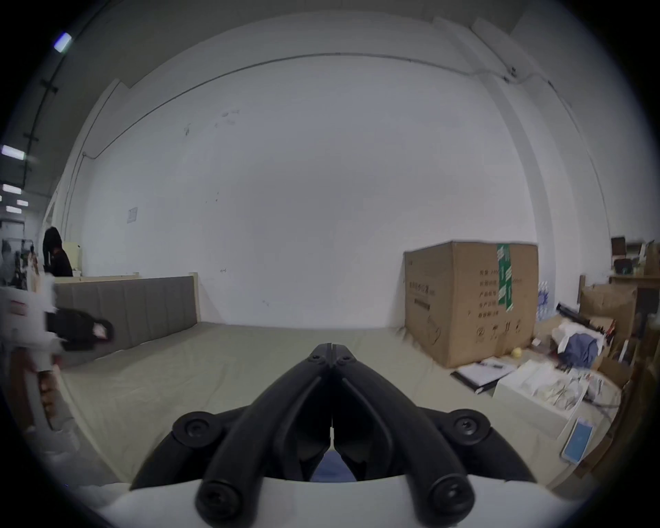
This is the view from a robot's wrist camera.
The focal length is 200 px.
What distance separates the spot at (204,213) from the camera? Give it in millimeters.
Its depth is about 1329 mm.

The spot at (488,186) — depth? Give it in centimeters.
Estimated at 120.5 cm.

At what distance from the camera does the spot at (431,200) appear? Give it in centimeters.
Close to 123.7 cm.

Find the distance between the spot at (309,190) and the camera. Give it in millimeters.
I'd say 1286 mm.

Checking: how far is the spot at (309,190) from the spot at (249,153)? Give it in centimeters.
The distance is about 63.2 cm.

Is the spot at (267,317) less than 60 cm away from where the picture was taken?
No

